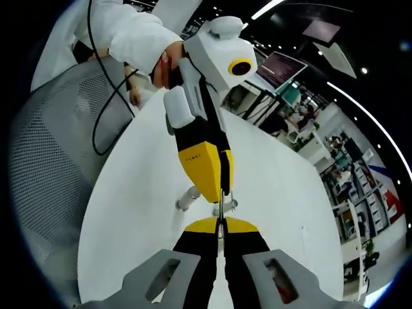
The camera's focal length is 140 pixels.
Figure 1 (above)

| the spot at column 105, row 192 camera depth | 6.6 inches. |
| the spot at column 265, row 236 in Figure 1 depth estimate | 10.8 inches. |
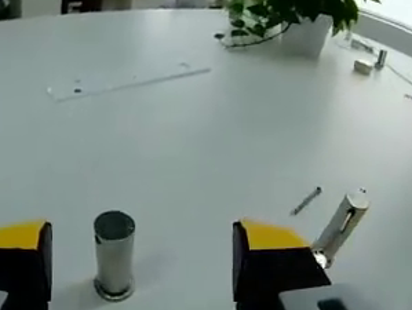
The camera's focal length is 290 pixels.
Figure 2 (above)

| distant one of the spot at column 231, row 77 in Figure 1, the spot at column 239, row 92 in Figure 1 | The spot at column 239, row 92 in Figure 1. |
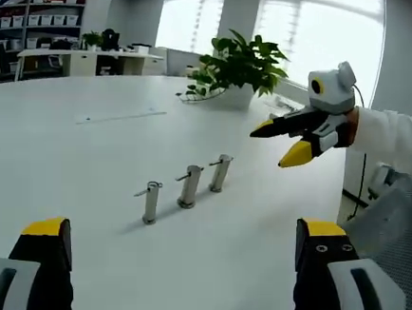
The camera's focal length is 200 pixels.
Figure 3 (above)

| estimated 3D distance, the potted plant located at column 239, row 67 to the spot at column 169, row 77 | 24.1 inches. |
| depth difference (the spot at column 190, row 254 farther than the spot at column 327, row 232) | 5.3 inches. |
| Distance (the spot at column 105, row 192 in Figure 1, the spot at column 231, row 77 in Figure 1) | 10.0 inches. |
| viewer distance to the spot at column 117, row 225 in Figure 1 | 5.9 inches. |
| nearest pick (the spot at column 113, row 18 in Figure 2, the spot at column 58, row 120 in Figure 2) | The spot at column 58, row 120 in Figure 2. |
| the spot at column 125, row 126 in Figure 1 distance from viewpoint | 10.6 inches. |
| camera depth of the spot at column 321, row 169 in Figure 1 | 123.0 inches. |
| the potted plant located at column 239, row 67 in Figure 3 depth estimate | 31.9 inches. |
